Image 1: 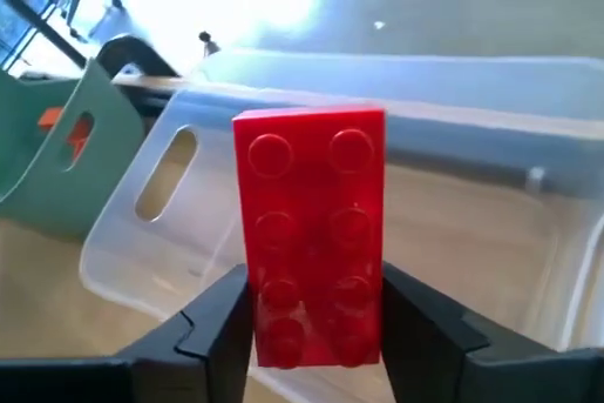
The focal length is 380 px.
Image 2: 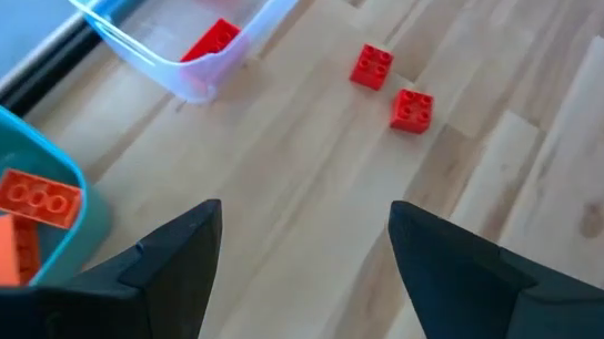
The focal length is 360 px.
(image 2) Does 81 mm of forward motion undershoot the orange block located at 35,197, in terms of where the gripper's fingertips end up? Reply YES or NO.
YES
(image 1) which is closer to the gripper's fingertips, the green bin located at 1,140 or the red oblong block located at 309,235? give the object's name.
red oblong block
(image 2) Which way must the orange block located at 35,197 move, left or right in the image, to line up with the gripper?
right
